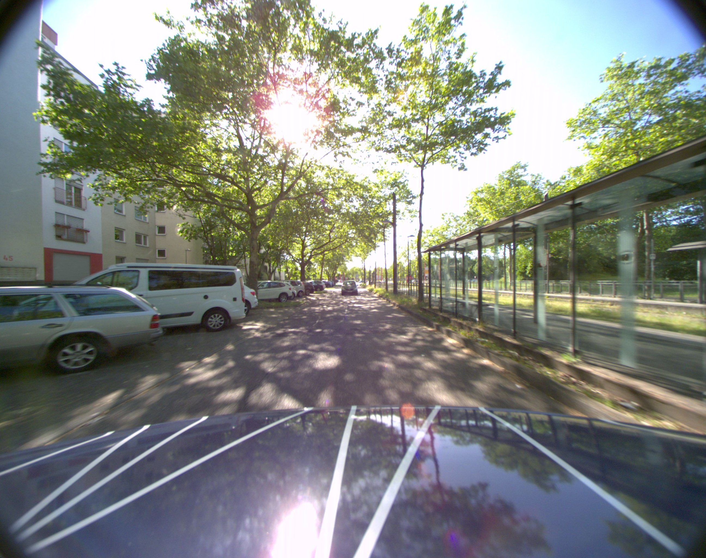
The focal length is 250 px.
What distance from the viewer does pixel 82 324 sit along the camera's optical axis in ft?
14.3

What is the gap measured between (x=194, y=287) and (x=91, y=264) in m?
22.6

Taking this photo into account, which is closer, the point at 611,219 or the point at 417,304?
the point at 611,219

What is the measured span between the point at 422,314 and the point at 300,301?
11.5m

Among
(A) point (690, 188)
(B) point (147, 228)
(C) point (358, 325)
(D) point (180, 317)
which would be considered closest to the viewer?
(A) point (690, 188)

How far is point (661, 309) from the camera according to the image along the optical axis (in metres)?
10.1

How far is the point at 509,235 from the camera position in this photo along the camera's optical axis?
5967 millimetres

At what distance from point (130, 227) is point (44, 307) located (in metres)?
28.4

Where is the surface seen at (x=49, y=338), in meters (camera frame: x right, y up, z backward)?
(-4.83, -0.89, -3.93)

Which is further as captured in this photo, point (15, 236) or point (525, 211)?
point (525, 211)

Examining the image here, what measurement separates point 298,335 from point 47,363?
4.95 m

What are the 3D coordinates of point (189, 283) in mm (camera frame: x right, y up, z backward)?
(-4776, -40, -7173)

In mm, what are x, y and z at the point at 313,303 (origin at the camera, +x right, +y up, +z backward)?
(-3047, -1594, -18413)

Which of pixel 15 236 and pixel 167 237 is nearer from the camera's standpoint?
pixel 15 236

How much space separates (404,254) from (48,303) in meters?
67.6

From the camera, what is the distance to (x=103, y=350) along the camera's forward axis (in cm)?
459

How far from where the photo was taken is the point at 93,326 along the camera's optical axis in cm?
434

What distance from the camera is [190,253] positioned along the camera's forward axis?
1170 inches

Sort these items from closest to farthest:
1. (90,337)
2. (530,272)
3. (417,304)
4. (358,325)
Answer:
1. (90,337)
2. (358,325)
3. (417,304)
4. (530,272)

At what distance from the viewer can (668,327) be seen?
7.37 m

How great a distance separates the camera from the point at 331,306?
1579 cm

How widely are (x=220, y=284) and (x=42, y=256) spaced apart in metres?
13.9

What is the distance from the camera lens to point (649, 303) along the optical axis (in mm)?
11964
